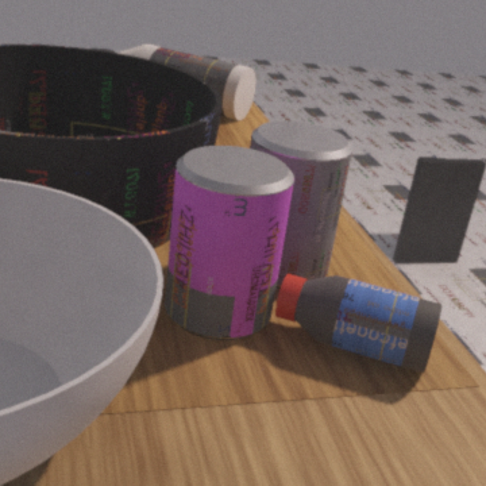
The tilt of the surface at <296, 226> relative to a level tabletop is 90 degrees.
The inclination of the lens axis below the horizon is 27 degrees.
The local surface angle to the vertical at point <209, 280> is 0 degrees.
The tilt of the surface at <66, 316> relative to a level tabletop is 50 degrees.
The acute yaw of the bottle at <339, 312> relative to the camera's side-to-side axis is 20 degrees.
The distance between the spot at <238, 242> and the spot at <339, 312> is 0.080 m.
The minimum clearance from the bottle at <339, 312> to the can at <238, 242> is 0.004 m.
